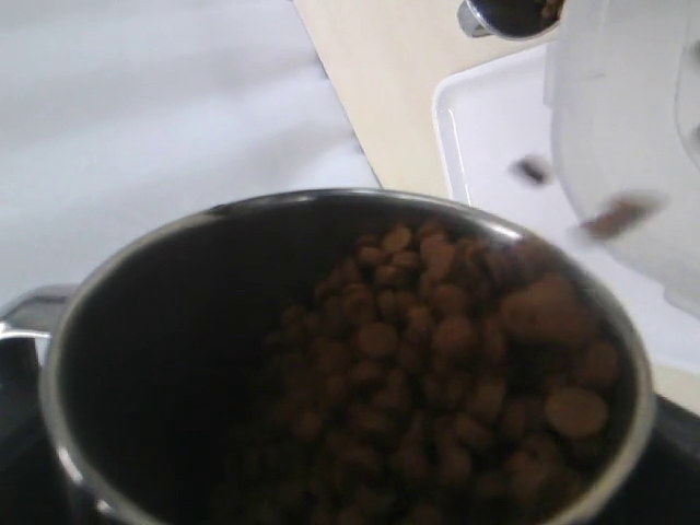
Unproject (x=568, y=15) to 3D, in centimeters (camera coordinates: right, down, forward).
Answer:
(4.8, -4.8, 11.7)

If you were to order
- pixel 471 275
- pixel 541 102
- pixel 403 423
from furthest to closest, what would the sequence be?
pixel 541 102, pixel 471 275, pixel 403 423

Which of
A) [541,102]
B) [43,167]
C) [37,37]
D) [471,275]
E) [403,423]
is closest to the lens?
[403,423]

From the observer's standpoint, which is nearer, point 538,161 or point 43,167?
point 538,161

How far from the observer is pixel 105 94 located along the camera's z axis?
531mm

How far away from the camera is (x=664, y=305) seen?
31.1cm

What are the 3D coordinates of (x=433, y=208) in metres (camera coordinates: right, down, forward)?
(0.019, -0.007, 0.121)

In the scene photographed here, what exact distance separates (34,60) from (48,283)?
0.733ft

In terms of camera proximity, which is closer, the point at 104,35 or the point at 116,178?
the point at 116,178

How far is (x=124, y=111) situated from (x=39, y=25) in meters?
0.121

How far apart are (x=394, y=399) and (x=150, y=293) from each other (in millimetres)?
54

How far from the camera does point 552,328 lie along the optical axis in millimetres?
92

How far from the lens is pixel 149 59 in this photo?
555 mm

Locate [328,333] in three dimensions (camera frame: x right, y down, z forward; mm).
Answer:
(-4, 19, 107)

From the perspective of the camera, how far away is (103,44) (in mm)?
548

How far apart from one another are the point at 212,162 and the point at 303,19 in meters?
0.207

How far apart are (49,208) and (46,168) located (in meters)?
0.039

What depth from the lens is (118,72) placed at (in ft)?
1.777

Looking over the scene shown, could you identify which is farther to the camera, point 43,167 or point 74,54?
point 74,54

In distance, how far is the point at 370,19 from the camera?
49.1cm

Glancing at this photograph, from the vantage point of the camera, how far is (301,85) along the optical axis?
591 millimetres

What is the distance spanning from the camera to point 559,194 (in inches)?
13.89
